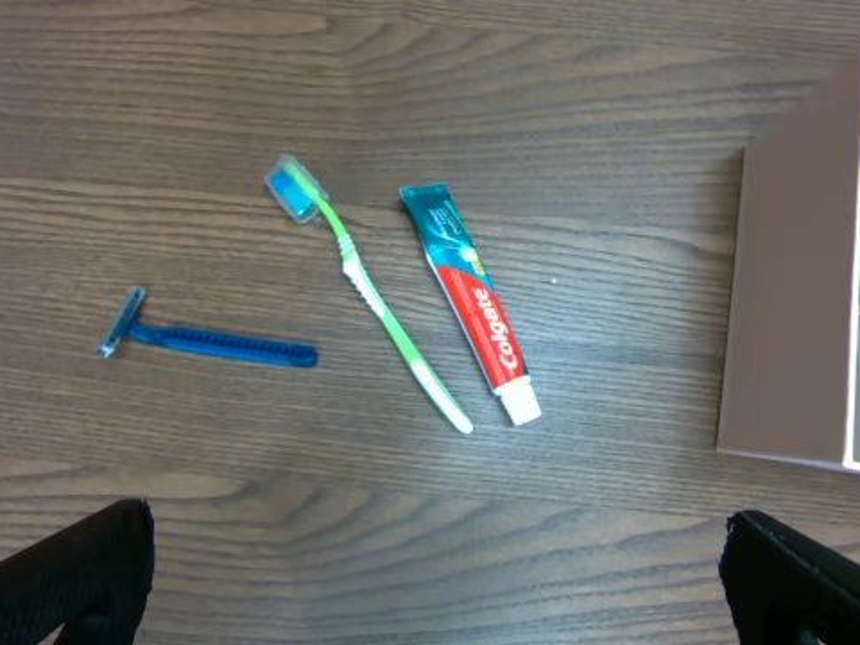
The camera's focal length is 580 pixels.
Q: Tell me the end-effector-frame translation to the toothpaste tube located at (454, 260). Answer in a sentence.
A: Move the gripper 7 mm to the right, 37 mm down and 231 mm forward.
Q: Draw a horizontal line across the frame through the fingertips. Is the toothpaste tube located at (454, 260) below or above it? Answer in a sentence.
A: The toothpaste tube located at (454, 260) appears above the fingertips in the frame.
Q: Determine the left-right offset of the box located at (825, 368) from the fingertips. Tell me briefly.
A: 156 mm to the right, roughly.
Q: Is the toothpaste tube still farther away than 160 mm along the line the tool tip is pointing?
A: Yes.
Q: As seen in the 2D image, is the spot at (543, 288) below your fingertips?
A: No.
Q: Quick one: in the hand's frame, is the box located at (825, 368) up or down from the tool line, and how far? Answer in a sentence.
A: The gripper's vertical error to the box located at (825, 368), expressed in its own frame, is 47 mm down.
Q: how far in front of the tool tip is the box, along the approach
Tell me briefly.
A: 133 mm.
